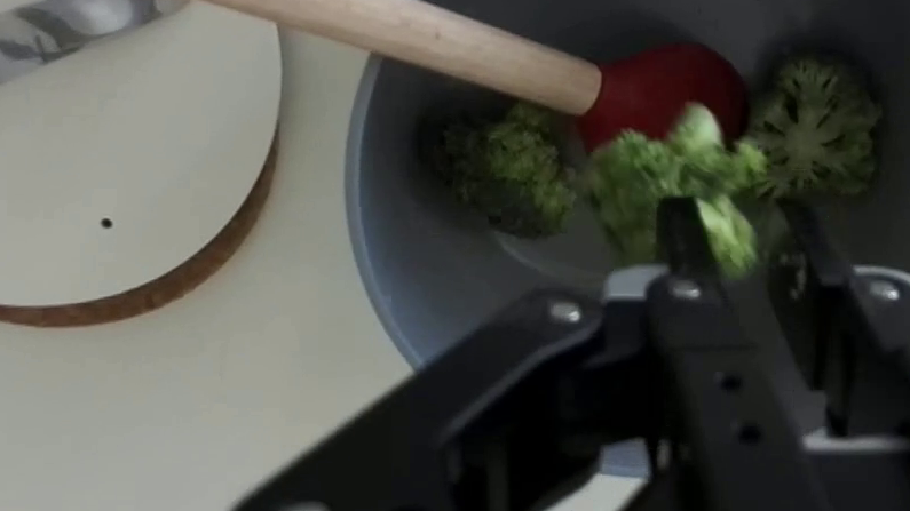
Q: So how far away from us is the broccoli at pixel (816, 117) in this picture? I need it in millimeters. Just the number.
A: 335
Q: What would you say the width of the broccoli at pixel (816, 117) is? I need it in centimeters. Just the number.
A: 4.8
